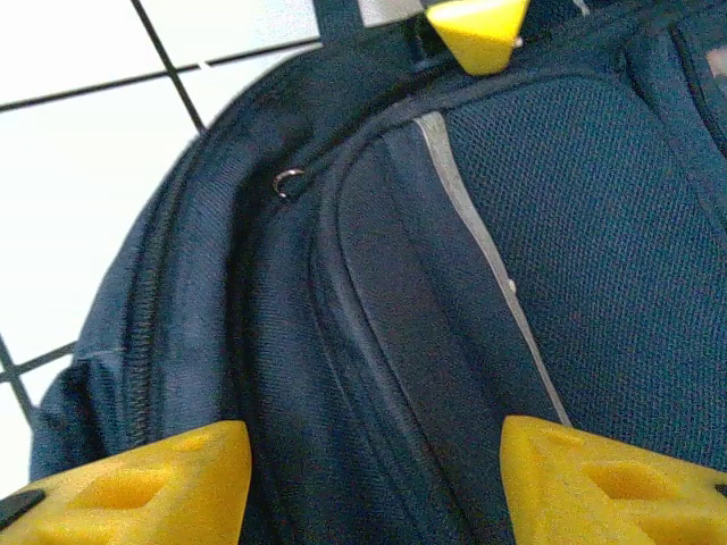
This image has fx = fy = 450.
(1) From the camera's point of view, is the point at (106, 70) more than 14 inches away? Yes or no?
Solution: No.
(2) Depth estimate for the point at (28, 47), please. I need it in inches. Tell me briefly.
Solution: Around 7 inches.
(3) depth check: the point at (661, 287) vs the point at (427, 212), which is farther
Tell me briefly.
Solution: The point at (661, 287).
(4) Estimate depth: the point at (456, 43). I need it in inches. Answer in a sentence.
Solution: That's 6 inches.
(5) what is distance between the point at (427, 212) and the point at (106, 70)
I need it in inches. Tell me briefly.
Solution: Best guess: 6 inches.
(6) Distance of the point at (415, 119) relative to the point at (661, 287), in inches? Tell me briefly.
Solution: Around 4 inches, point to point.
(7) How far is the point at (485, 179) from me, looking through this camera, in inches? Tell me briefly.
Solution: Approximately 6 inches.
